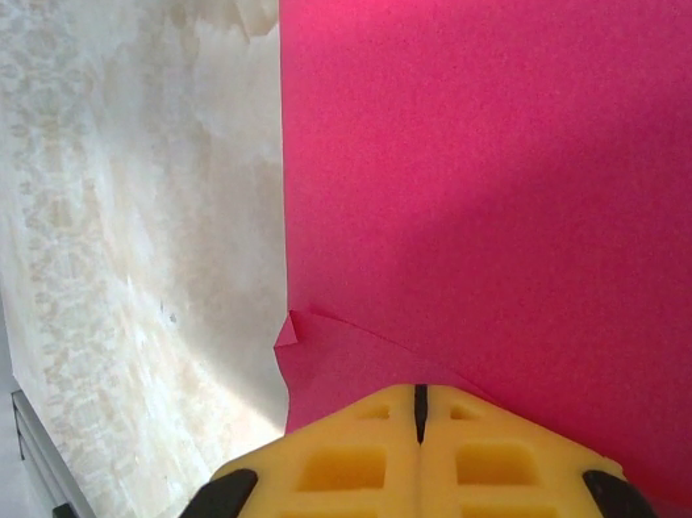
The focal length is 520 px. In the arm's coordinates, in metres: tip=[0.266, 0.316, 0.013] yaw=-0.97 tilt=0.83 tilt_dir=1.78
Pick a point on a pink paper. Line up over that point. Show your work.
Pink paper: pixel (561, 115)
Where the gripper would land: (434, 407)
Error right in the picture ≈ 0.024 m
Error up in the picture ≈ 0.053 m
Picture right, in the arm's axes = (cos(yaw), sin(yaw)) = (cos(-0.97), sin(-0.97)) = (0.565, -0.825)
Picture up, in the arm's axes = (-sin(yaw), cos(yaw)) = (0.825, 0.565)
Move = error right * picture right + error up * picture up = 0.024 * (0.565, -0.825) + 0.053 * (0.825, 0.565) = (0.057, 0.010) m
Goal = tip + move = (0.266, 0.316) + (0.057, 0.010) = (0.323, 0.326) m
Length of the move = sqrt(0.057^2 + 0.010^2) = 0.058 m
Lined up before moving (within 0.02 m)? 0.058 >= 0.02, so no
